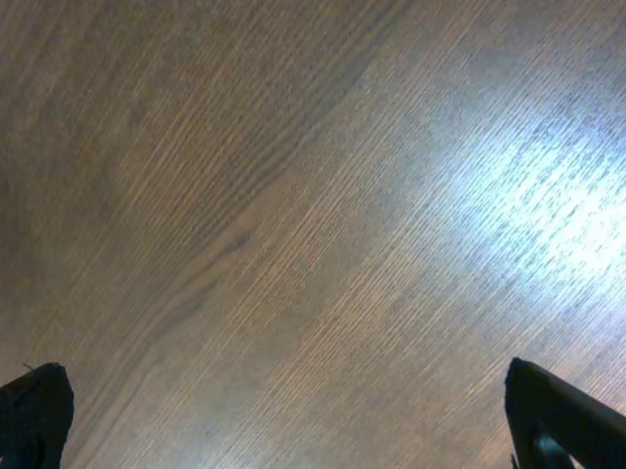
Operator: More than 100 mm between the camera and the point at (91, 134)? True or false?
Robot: true
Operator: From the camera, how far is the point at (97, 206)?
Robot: ~235 mm
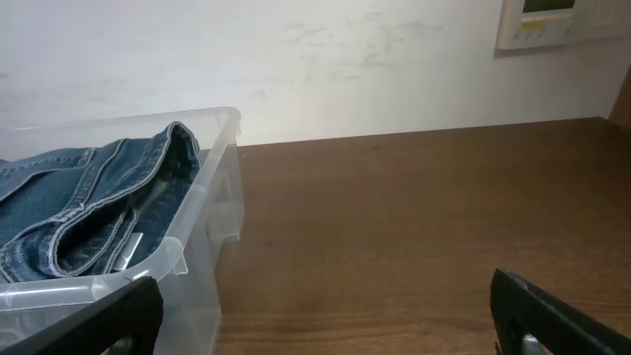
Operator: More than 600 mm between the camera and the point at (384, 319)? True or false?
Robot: false
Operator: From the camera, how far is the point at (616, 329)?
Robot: ~254 mm
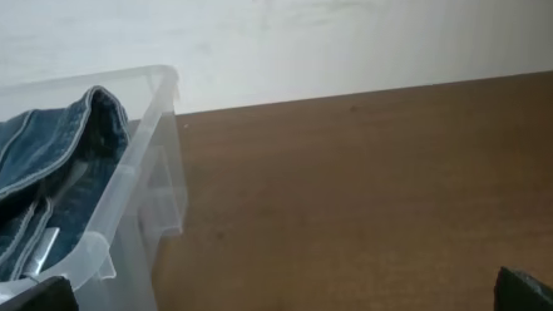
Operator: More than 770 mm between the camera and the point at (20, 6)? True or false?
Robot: false
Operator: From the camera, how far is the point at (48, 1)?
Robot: ~551 mm
